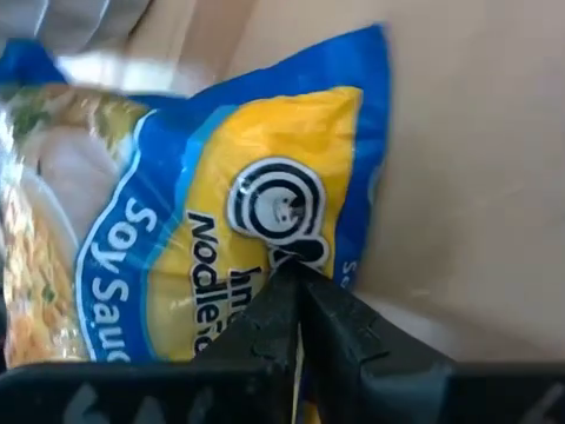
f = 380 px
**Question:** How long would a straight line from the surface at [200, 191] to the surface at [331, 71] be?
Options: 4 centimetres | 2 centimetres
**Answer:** 4 centimetres

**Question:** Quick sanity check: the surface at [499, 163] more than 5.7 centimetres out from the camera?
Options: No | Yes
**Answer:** Yes

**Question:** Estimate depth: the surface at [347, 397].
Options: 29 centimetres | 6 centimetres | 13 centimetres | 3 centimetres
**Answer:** 6 centimetres

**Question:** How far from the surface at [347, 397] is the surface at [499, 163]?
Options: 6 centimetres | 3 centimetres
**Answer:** 6 centimetres

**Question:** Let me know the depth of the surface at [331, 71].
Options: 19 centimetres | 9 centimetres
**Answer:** 9 centimetres

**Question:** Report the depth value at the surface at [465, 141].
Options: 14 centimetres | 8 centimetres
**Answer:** 8 centimetres

